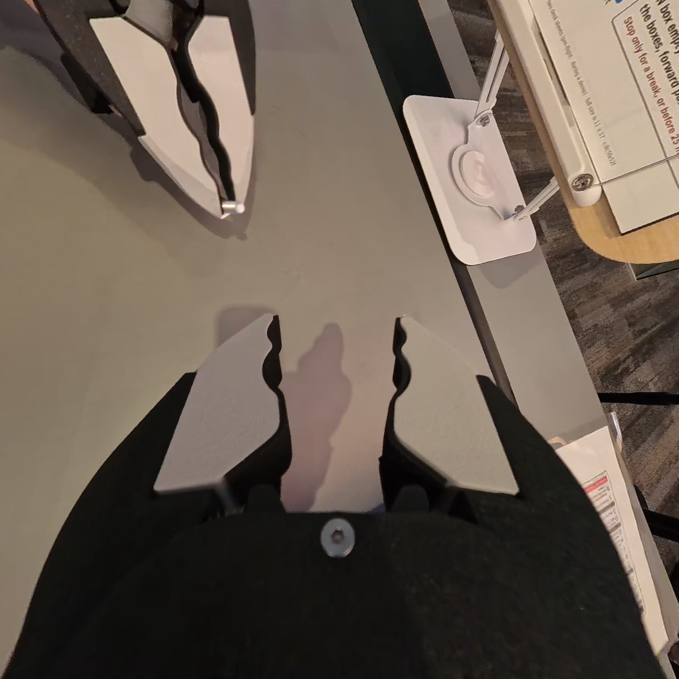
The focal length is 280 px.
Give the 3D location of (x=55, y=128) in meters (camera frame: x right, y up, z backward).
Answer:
(-0.211, 0.156, -0.211)

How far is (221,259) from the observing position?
24.2cm

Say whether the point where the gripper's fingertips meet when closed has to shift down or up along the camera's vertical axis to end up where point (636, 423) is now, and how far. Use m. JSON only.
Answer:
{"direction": "down", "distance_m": 0.505}

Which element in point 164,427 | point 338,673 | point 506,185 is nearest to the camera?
point 338,673

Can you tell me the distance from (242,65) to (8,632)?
34.8 centimetres

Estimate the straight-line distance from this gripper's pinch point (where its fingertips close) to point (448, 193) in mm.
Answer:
303

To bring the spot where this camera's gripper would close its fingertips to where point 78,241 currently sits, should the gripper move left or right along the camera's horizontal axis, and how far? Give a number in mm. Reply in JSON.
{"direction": "left", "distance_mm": 188}

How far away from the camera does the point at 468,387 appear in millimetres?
86

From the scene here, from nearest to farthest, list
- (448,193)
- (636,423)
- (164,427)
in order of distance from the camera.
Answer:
(164,427) < (448,193) < (636,423)

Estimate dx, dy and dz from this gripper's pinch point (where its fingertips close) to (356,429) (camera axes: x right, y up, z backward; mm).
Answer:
(16, -93, -119)

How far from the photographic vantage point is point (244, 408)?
7.8cm

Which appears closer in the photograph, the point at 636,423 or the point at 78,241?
the point at 78,241

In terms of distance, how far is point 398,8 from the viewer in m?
0.378

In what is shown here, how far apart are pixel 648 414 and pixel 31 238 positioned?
2.670m

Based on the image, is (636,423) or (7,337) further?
(636,423)

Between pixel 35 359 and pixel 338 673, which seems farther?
pixel 35 359

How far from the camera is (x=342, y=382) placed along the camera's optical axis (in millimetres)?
264

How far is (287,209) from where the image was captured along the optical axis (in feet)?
0.892

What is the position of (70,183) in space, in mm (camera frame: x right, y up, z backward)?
(-198, 115, -209)

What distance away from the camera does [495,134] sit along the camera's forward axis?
40.4 centimetres

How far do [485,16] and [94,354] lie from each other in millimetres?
2887

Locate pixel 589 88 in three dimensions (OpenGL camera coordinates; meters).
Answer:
(0.181, 0.182, -0.206)

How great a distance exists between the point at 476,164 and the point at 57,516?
0.525m

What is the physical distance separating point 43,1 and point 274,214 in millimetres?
165

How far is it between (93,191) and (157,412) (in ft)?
0.764

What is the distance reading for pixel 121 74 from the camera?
0.435 ft

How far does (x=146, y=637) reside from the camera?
0.126ft
